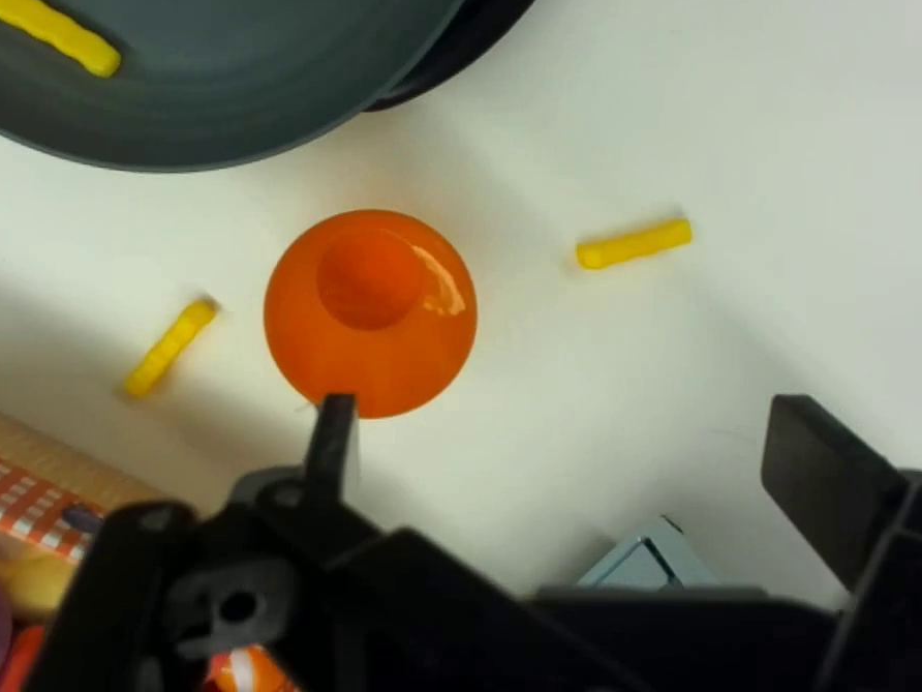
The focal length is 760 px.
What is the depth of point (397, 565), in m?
0.09
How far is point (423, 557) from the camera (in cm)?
9.4
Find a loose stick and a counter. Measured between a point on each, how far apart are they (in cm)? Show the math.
Loose stick: pixel (168, 350), depth ≈ 34.0 cm
Counter: pixel (544, 392), depth ≈ 36.9 cm
Offset in the image plane ≈ 17.5 cm
Depth offset = 36.9 - 34.0 = 2.9 cm
Distance = √(offset in the image plane² + depth offset²) = √(17.5² + 2.9²) = 17.7 cm
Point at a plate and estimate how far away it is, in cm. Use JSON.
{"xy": [234, 83], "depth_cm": 29.5}
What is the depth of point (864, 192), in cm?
35.4
